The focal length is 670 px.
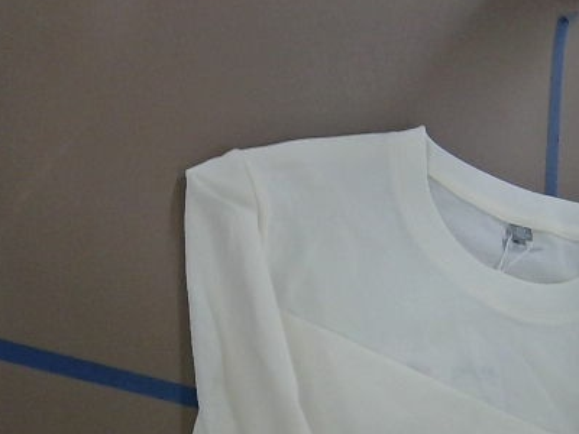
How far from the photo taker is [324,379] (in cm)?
35.9

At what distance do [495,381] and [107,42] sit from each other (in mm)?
301

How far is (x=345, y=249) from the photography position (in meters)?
0.40

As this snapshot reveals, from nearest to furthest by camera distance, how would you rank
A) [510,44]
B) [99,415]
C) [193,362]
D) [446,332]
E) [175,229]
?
[99,415]
[193,362]
[175,229]
[446,332]
[510,44]

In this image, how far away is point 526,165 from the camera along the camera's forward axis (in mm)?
464

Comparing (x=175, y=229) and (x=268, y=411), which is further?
(x=175, y=229)

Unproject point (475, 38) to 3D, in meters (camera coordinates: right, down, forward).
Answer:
(0.130, -0.125, 0.492)

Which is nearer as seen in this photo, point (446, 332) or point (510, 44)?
point (446, 332)

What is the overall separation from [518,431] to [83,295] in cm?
25.5

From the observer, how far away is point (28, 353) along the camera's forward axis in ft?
1.03

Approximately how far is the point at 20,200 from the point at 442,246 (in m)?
0.25

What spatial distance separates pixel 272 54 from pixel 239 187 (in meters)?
0.10

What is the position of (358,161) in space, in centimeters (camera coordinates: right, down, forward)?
(4.2, -3.4, 42.2)

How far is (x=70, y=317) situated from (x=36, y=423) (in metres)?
0.05

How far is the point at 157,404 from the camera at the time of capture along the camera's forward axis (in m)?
0.33

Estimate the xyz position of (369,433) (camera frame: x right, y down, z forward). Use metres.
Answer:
(0.043, 0.116, 0.356)

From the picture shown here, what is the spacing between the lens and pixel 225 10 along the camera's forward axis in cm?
43.3

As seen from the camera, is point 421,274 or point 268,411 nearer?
point 268,411

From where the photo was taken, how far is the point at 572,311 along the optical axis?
431 millimetres

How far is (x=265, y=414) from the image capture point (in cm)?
34.0

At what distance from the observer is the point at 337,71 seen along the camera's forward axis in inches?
17.46

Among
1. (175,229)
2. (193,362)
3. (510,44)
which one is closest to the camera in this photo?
(193,362)

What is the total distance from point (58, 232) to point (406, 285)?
0.20 m
